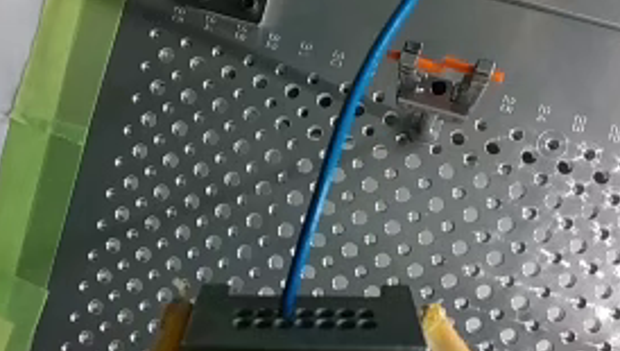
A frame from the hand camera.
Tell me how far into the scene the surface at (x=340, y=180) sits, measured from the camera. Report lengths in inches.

15.8

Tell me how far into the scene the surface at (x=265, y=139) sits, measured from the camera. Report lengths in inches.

16.0

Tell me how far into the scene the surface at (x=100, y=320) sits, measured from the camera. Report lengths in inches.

16.2

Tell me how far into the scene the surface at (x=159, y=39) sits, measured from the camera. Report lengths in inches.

16.4

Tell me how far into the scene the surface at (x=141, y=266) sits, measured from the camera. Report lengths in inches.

16.2

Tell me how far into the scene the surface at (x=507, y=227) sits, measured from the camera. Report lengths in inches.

15.4

